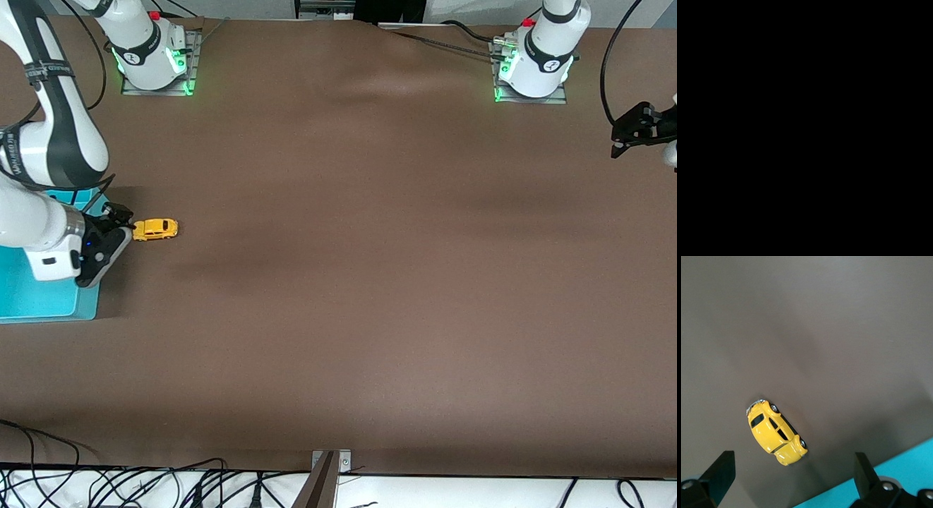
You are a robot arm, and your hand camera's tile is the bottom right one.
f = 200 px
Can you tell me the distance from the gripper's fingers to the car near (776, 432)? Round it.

12 cm.

